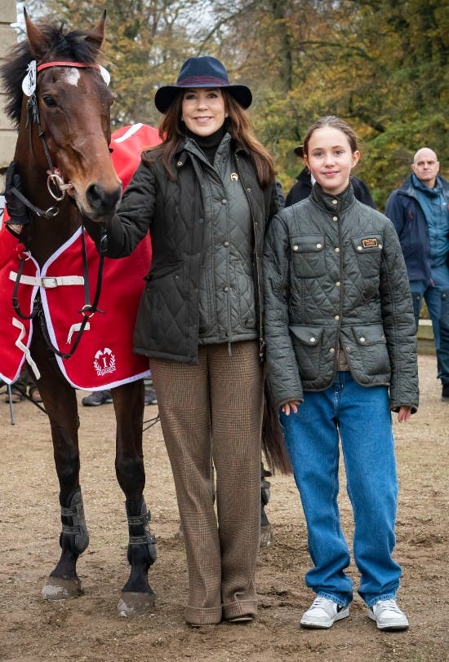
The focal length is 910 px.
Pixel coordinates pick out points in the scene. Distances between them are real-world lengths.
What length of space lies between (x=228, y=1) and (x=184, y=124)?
15.7m

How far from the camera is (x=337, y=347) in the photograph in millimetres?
3301

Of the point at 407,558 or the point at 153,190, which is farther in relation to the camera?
the point at 407,558

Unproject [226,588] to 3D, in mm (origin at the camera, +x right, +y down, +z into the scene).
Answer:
(8, 989, 3484)

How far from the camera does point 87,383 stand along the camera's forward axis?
370cm

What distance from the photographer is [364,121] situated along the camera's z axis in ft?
51.9

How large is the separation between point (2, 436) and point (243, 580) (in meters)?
4.42

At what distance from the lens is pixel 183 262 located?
10.8ft

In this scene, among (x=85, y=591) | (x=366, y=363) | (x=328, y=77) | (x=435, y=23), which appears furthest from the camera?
(x=328, y=77)

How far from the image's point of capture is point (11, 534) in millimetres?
4836

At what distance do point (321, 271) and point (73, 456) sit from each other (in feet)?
4.81

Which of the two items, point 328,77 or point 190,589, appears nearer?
point 190,589

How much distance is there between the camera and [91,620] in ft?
11.8

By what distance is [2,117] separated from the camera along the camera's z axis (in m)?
10.4

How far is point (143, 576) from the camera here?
3.77 m

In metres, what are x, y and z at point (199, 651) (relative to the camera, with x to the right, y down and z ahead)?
(-0.09, 1.13, 3.20)

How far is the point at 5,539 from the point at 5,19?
300 inches

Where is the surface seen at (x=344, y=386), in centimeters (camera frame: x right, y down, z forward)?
(44, 21, 334)

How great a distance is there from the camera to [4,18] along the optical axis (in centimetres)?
1054

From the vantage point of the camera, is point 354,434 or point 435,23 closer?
point 354,434

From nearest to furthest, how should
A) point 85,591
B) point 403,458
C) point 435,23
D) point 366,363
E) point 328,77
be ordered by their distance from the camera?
point 366,363 < point 85,591 < point 403,458 < point 435,23 < point 328,77

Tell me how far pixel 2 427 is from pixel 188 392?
4.83m

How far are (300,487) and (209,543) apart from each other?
407 mm
